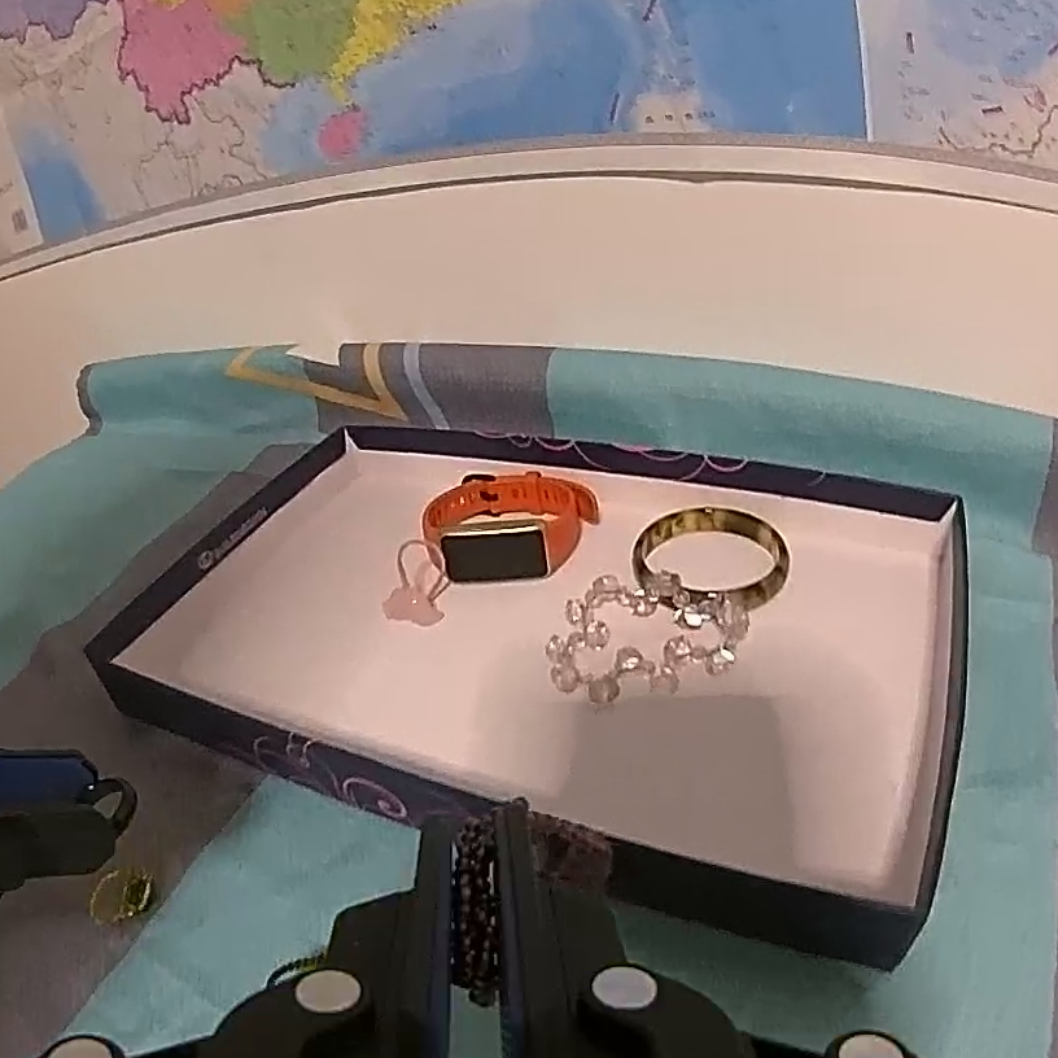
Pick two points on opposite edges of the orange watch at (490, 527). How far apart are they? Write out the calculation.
Actual size ~ 6.4 cm
Opposite edges: (422, 529), (582, 525)
Size in pixels = sqrt((582 - 422)**2 + (529 - 525)**2) = 160 px
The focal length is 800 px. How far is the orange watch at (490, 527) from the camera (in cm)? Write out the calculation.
Distance = focal length * actual size / size in pixels = 800 * 6.4 / 160 = 32.0 cm
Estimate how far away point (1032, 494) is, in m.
0.288
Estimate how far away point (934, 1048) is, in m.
0.150
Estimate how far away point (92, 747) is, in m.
0.289
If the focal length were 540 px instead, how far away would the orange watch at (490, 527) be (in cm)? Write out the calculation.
Distance = focal length * actual size / size in pixels = 540 * 6.4 / 160 = 21.6 cm
